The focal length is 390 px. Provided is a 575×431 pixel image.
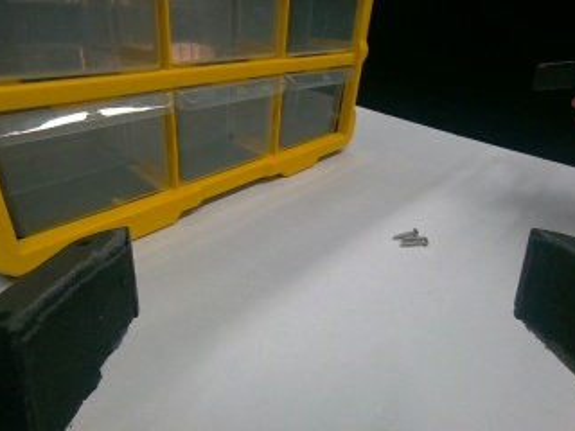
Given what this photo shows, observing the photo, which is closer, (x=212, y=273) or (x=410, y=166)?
(x=212, y=273)

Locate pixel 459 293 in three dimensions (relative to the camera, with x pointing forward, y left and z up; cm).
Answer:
(28.1, -12.4, -5.7)

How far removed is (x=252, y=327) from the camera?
0.238 meters

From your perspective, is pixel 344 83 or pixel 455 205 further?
pixel 344 83

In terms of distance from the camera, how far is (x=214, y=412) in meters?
0.189

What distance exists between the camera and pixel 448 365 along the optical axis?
8.90 inches

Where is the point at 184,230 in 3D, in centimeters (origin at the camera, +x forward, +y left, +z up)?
(31.8, 8.4, -1.2)

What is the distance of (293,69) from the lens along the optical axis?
14.55 inches

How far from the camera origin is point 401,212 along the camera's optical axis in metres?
0.375

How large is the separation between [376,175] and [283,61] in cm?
16.5

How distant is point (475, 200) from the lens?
0.411 metres

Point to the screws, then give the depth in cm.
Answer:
(412,239), 33.5 cm

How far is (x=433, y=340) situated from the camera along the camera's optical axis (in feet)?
0.791

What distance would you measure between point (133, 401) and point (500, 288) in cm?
25.8

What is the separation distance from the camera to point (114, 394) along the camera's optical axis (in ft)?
0.632

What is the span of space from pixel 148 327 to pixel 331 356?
0.109m

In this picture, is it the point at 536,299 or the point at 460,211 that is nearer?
the point at 536,299

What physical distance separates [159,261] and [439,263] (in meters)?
0.216
